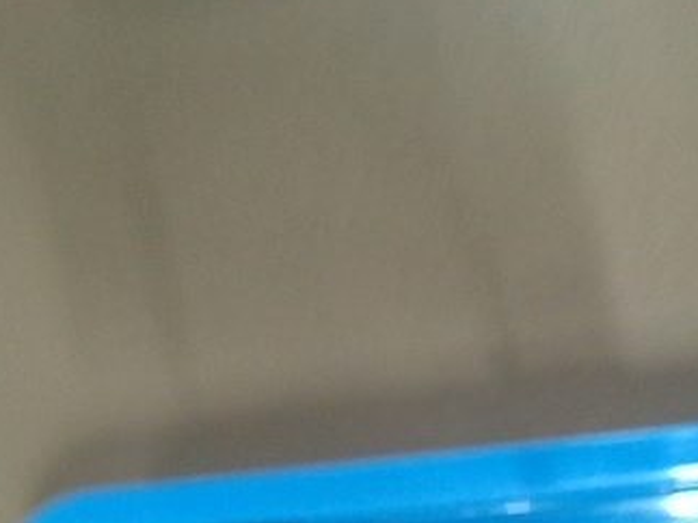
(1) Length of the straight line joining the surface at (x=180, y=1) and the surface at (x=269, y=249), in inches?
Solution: 3.0 inches.
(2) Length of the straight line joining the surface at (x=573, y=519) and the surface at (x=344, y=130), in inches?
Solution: 5.1 inches.
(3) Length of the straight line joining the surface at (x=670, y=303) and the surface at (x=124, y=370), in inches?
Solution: 6.4 inches.
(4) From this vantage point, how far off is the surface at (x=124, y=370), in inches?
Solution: 10.3 inches.
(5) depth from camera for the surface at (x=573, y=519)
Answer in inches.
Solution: 8.9 inches.
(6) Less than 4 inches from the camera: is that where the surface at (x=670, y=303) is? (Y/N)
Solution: N.
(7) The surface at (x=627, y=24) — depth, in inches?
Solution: 9.1 inches.
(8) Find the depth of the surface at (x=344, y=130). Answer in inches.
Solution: 9.8 inches.
